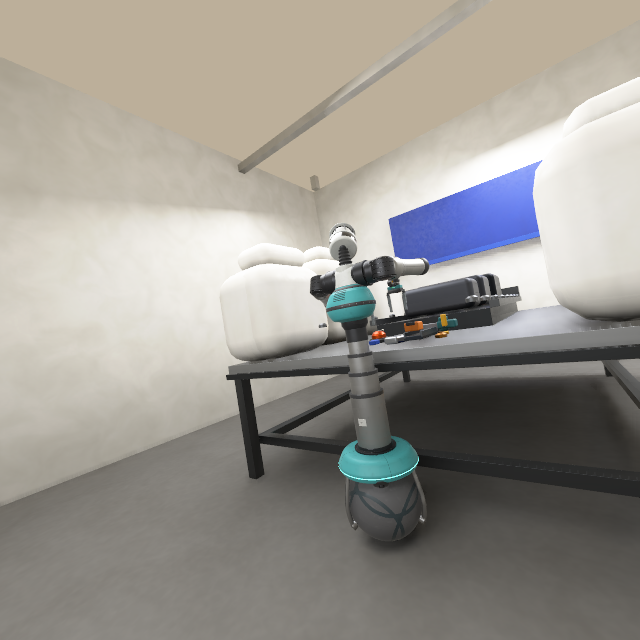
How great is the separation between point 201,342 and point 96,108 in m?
2.919

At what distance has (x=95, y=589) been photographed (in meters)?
1.343

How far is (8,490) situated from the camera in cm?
246.5

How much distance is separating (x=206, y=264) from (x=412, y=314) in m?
2.980

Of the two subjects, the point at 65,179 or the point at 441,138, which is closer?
the point at 65,179

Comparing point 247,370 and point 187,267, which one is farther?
point 187,267

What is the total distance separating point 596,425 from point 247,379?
8.192 feet

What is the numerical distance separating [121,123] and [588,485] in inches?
202.37

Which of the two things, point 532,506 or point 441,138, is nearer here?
point 532,506

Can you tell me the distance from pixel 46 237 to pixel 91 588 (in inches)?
117.74

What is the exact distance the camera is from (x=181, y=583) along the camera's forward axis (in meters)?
1.295

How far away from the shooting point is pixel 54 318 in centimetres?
285.8

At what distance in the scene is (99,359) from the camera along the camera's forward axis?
3087 mm

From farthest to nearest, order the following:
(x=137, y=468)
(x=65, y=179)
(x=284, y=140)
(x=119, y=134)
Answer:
(x=284, y=140) > (x=119, y=134) > (x=65, y=179) > (x=137, y=468)

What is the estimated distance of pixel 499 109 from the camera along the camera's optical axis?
4483 millimetres

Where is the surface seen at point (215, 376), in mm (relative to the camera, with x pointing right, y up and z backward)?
(-1412, -763, -4086)

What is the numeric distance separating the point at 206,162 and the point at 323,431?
4.147 m

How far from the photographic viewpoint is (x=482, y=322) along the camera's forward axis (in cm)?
204.3

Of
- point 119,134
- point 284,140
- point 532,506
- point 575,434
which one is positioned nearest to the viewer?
point 532,506

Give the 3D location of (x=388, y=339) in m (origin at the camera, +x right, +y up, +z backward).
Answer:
(0.413, -0.118, -1.824)

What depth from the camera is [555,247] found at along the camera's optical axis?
1.151m

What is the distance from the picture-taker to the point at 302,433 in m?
2.991

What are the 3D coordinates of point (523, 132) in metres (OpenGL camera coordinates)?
(2.914, 2.685, -4.331)
